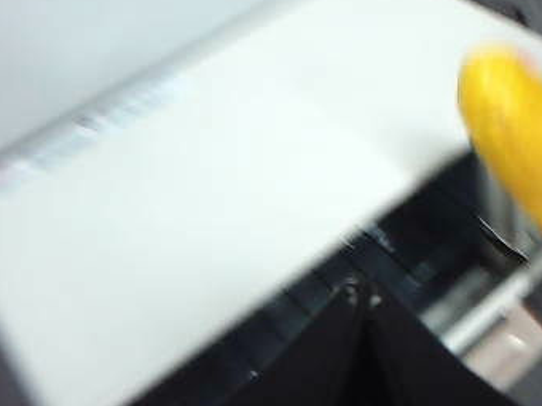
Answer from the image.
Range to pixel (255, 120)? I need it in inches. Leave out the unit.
18.3

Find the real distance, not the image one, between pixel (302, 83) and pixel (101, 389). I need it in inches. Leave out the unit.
8.9

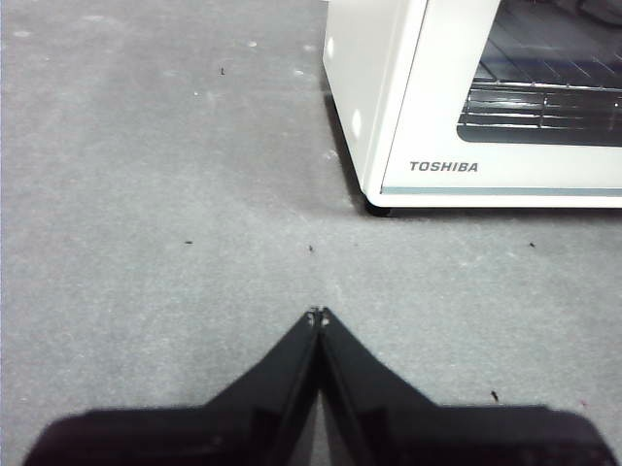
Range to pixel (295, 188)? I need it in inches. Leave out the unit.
12.1

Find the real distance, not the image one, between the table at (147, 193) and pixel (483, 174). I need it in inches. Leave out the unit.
8.2

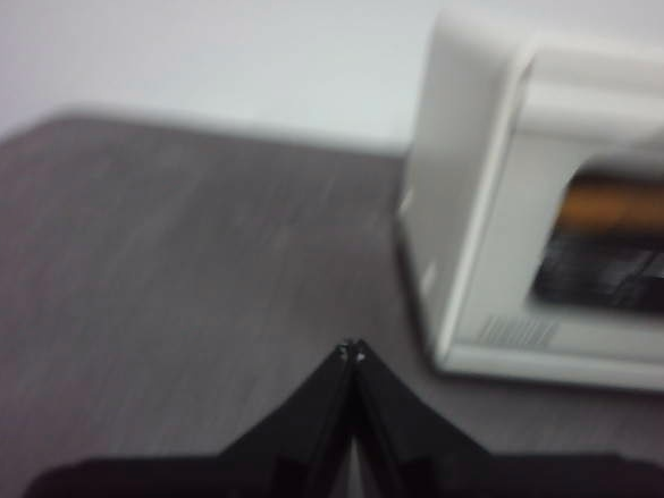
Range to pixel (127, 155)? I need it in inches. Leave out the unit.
23.4

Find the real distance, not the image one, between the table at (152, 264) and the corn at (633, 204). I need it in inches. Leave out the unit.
12.7

